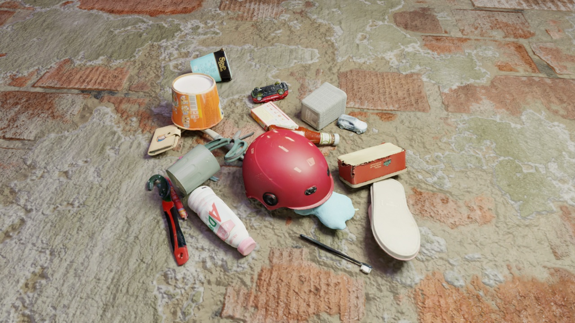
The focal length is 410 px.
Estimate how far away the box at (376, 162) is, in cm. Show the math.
Edge pixels: (339, 174), (405, 155)
True size across the line of sight ≈ 18.1 cm
Size in the image = √((405 − 339)² + (174 − 155)²) = 69 px
Depth = focal length × true size / size in the image = 410 × 18.1 / 69 = 107.6 cm
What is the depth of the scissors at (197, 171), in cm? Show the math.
Edge pixels: (173, 184), (213, 155)
True size across the line of sight ≈ 13.3 cm
Size in the image = √((213 − 173)² + (184 − 155)²) = 49 px
Depth = focal length × true size / size in the image = 410 × 13.3 / 49 = 111.3 cm
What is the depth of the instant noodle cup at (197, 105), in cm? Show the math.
Edge pixels: (196, 72), (196, 130)
True size across the line of sight ≈ 16.4 cm
Size in the image = 130 − 72 = 58 px
Depth = focal length × true size / size in the image = 410 × 16.4 / 58 = 115.9 cm
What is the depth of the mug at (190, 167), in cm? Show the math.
Edge pixels: (173, 185), (213, 154)
True size across the line of sight ≈ 12.4 cm
Size in the image = √((213 − 173)² + (185 − 154)²) = 51 px
Depth = focal length × true size / size in the image = 410 × 12.4 / 51 = 99.7 cm
